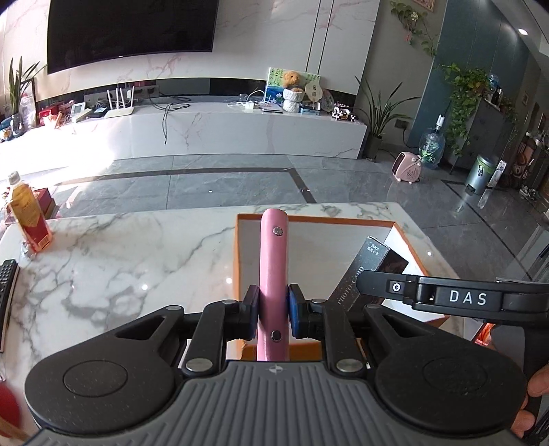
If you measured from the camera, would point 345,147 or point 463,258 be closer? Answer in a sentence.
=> Point 463,258 is closer.
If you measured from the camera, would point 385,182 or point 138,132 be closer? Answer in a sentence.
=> Point 138,132 is closer.
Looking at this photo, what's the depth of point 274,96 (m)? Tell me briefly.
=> Approximately 1.68 m.
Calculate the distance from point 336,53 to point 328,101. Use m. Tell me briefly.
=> Around 0.39 m.
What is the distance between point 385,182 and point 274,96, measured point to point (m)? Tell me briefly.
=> Straight line: 1.03 m.
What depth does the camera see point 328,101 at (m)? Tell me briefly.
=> Estimated at 1.75 m.
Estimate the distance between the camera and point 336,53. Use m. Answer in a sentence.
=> The depth is 1.55 m.
